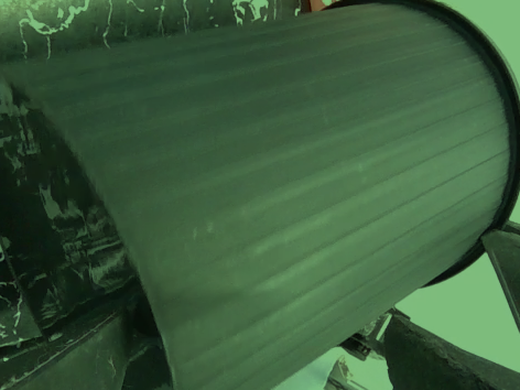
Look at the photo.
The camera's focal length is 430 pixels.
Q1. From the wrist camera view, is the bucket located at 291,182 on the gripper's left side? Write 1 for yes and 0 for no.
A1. 0

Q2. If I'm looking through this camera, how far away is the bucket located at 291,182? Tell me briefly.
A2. From the viewpoint of this photo, the bucket located at 291,182 is 155 mm away.

